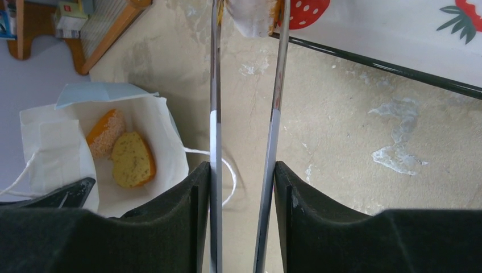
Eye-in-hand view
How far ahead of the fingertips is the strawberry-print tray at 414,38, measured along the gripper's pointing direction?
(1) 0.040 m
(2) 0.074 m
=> 2
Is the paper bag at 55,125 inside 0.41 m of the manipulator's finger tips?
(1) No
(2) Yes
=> 2
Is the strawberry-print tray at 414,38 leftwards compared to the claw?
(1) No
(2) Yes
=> 1
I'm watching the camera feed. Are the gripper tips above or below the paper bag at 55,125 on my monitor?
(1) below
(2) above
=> 1
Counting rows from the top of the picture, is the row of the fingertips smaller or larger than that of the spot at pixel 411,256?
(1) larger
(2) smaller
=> 2
